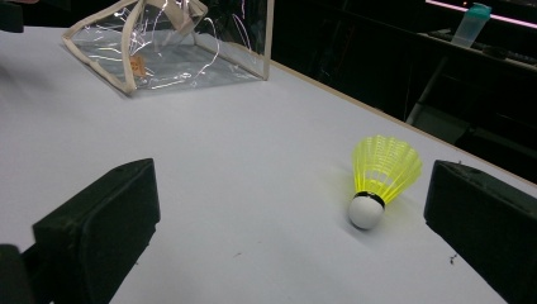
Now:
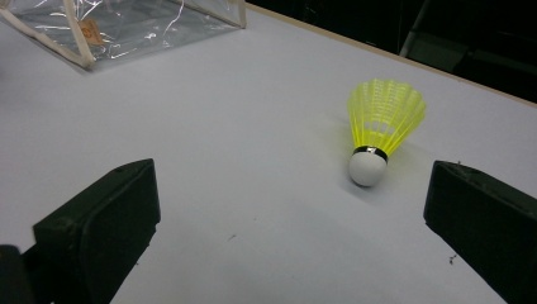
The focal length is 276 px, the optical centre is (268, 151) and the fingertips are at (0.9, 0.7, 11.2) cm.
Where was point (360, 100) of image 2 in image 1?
[363, 152]
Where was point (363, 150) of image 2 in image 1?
[363, 195]
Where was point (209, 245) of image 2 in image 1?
[215, 258]
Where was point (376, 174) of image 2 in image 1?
[373, 218]
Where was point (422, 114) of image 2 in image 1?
[418, 171]
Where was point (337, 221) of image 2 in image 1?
[334, 256]
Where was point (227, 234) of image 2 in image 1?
[233, 251]
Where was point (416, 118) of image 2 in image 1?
[412, 173]
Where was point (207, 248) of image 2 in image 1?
[212, 261]
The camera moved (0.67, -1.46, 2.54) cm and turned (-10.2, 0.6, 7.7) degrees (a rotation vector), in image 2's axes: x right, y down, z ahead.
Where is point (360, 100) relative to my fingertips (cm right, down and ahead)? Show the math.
Same point in image 1: (363, 152)
Lens distortion: small, but the shift is too small to rely on once the turn is undone
Depth by eye ≈ 22.7 cm
Right of the camera = (x − centre x) × depth ÷ focal length = (360 − 268) × 22.7 ÷ 276 = 7.6 cm
Down from the camera = (y − centre y) × depth ÷ focal length = (100 − 151) × 22.7 ÷ 276 = -4.2 cm
From the fingertips = (right, down, depth) − fingertips = (7.6, -4.2, 22.7) − (0.9, 0.7, 11.2) = (6.7, -4.9, 11.5) cm
Between the fingers? no
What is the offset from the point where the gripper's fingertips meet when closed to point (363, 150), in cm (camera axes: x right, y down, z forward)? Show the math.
Same point in image 1: (363, 195)
Lens distortion: small
Without the rotation = (363, 195) rotated by (10.2, -0.6, -7.7) degrees = (361, 133)
Parallax in y = 133 − 150 = -17 px
Pixels from centre = 133 − 151 = -18 px
Depth = (focal length × move down − pixels from centre × move ahead) ÷ parallax = (276 × (-1.46) − (-18) × 2.54) ÷ (-17) = (-402.96 − (-45.72)) ÷ (-17) = -357.24 ÷ (-17) = 21.0 cm
Right of the camera = (x − centre x) × depth ÷ focal length = (363 − 268) × 21.0 ÷ 276 = 7.2 cm
Down from the camera = (y − centre y) × depth ÷ focal length = (150 − 151) × 21.0 ÷ 276 = -0.1 cm
From the fingertips = (right, down, depth) − fingertips = (7.2, -0.1, 21.0) − (0.9, 0.7, 11.2) = (6.3, -0.8, 9.8) cm
Between the fingers? no
